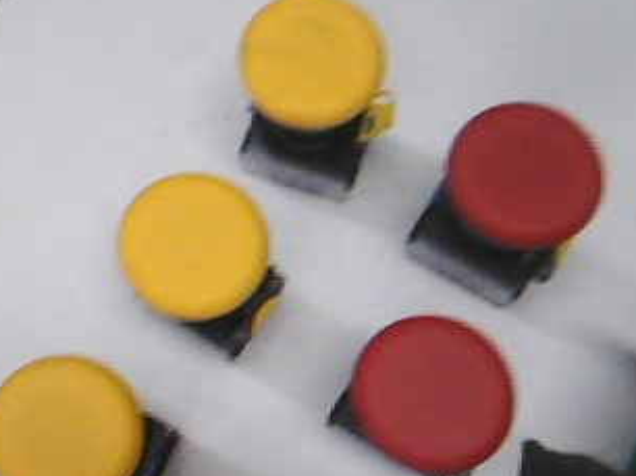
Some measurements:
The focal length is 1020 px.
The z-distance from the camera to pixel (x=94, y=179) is 13.0in.
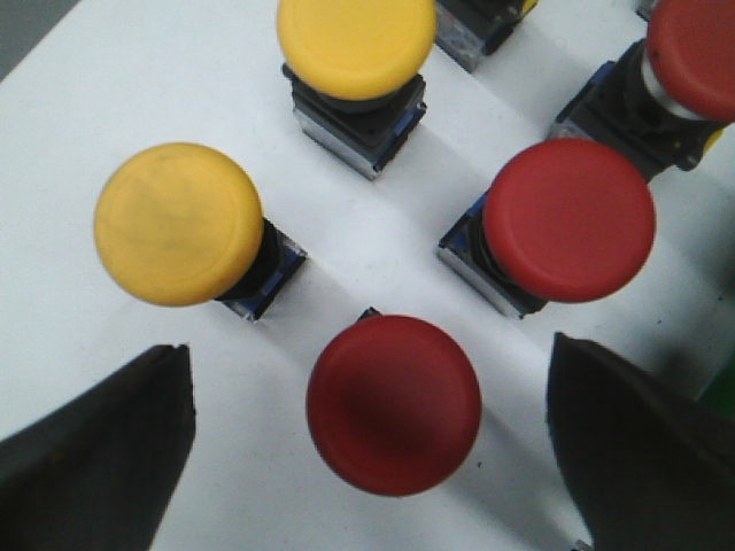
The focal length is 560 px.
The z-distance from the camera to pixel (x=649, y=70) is 5.5in.
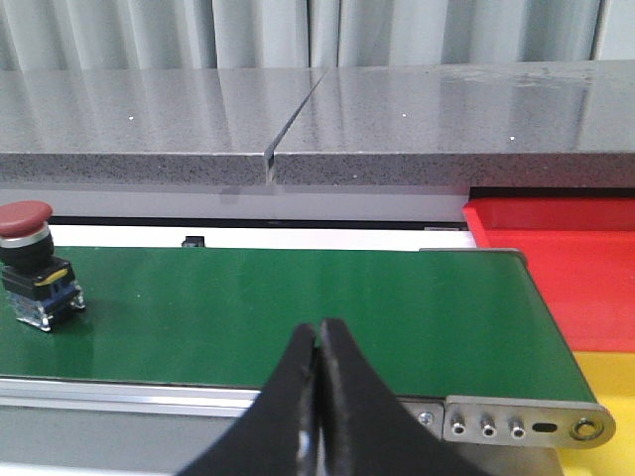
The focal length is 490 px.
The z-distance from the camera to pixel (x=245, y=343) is 11.5in.
